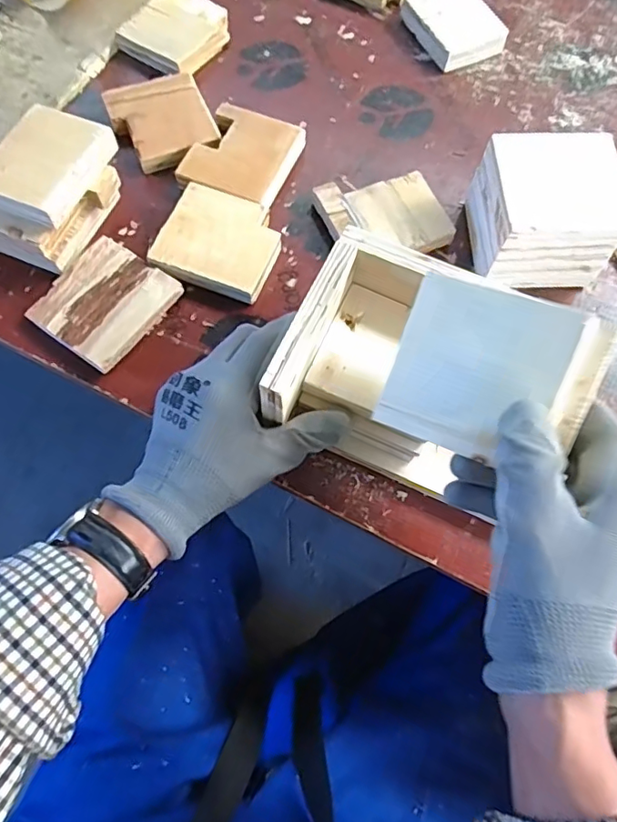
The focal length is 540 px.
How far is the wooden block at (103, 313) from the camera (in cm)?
42.3
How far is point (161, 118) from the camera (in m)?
0.486
